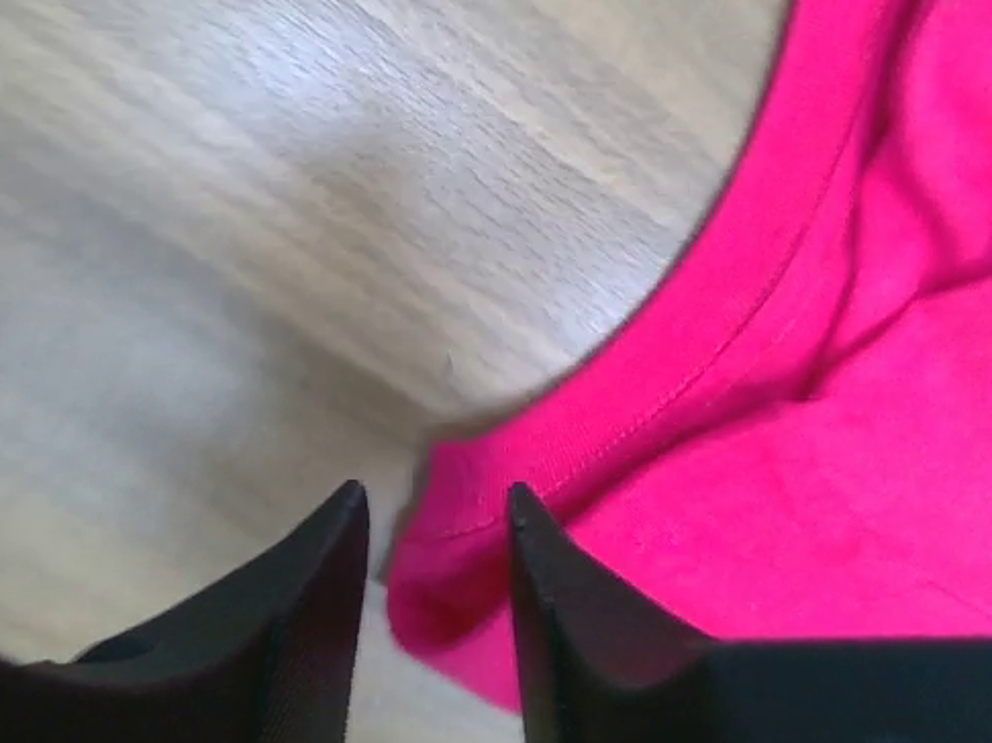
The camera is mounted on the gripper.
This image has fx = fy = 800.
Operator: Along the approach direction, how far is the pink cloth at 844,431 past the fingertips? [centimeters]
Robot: About 2.5 cm
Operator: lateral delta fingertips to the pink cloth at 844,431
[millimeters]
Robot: Right by 89 mm
